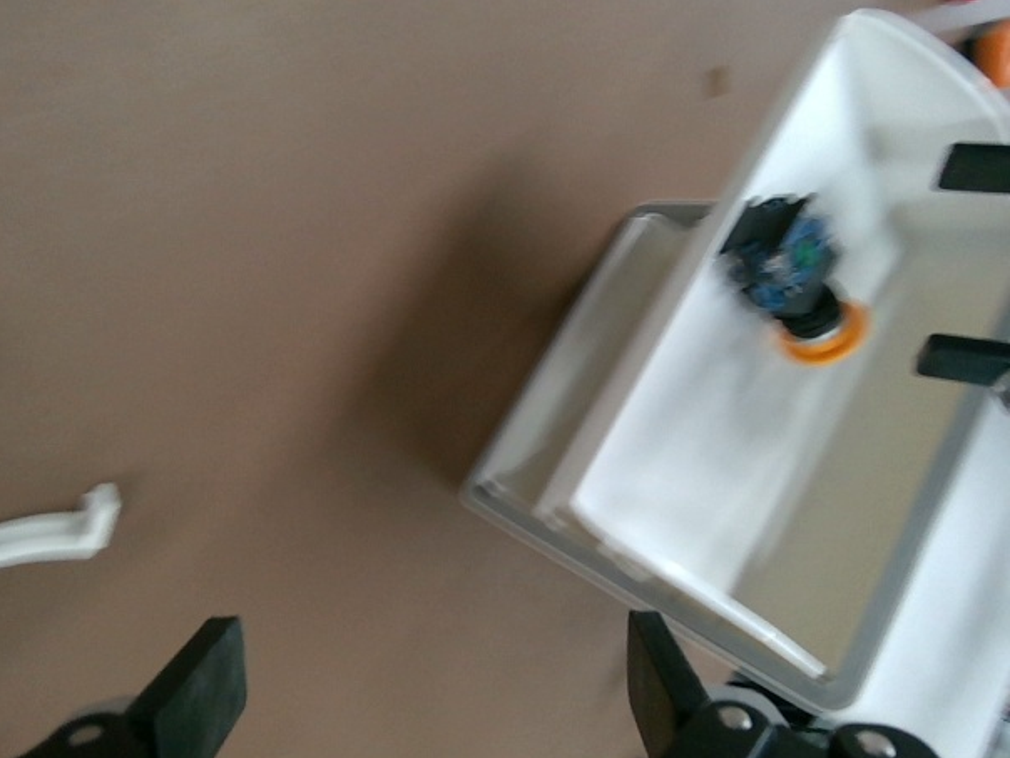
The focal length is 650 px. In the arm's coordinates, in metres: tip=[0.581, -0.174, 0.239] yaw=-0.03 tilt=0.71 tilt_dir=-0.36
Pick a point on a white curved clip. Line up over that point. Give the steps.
White curved clip: pixel (52, 536)
Spot straight below the gripper: (173, 398)
Error right in the picture ≈ -0.066 m
Error up in the picture ≈ -0.053 m
Picture right, in the arm's axes = (cos(yaw), sin(yaw)) = (cos(-0.03), sin(-0.03)) = (1.000, -0.030)
Picture up, in the arm's axes = (-sin(yaw), cos(yaw)) = (0.030, 1.000)
Move = error right * picture right + error up * picture up = -0.066 * (1.000, -0.030) + (-0.053) * (0.030, 1.000) = (-0.068, -0.051) m
Goal = tip + move = (0.581, -0.174) + (-0.068, -0.051) = (0.513, -0.225) m
Length of the move = sqrt((-0.068)^2 + (-0.051)^2) = 0.085 m
Lined up already (within 0.02 m)? 0.085 >= 0.02, so no
